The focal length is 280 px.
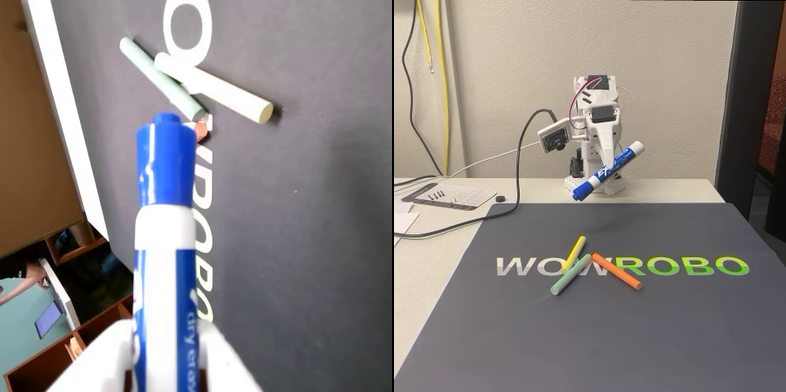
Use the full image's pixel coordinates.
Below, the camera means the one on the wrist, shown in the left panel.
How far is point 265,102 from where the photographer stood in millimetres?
126

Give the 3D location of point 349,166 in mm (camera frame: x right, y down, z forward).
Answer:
(60, -12, 117)

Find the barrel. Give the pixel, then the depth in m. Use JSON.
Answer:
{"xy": [166, 269], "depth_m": 0.086}

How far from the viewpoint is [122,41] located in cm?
18.6

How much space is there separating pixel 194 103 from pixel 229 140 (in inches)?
1.15

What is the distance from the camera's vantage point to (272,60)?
0.408 ft

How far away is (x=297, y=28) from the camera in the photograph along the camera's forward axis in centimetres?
11.2

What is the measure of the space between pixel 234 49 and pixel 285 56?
1.08 inches

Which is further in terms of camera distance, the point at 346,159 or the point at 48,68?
the point at 48,68

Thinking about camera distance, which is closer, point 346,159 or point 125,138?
point 346,159

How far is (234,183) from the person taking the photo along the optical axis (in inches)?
6.62

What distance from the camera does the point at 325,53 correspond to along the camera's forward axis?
0.356ft

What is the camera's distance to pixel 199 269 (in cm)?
23.5

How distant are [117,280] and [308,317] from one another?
209.0cm

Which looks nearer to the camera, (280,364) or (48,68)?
(280,364)

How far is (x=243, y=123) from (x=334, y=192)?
0.055m

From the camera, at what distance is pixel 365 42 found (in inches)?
3.87

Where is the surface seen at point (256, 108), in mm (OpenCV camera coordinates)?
(27, -38, 127)
